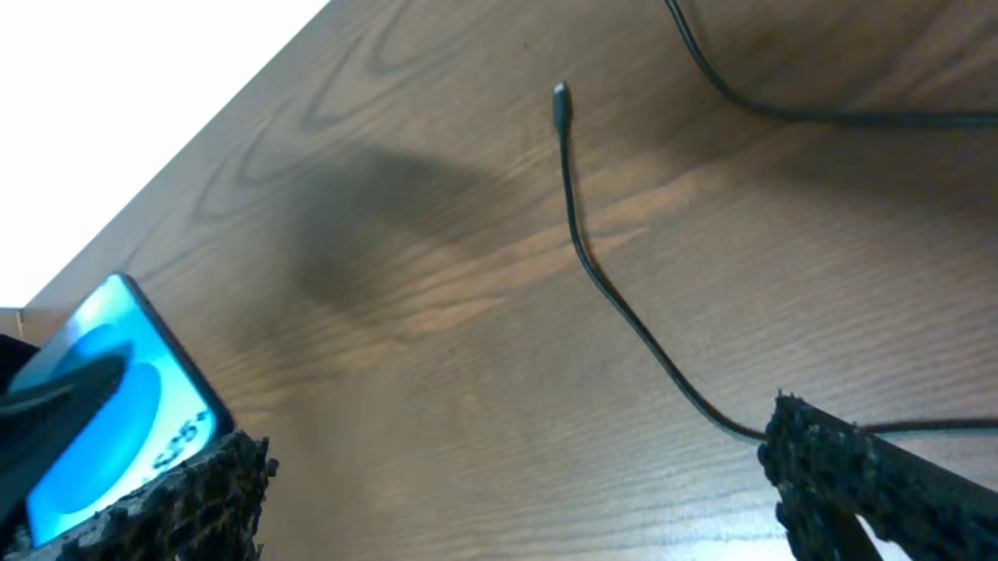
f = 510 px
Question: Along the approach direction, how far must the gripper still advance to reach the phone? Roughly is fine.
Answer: 7 cm.

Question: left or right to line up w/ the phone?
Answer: Left.

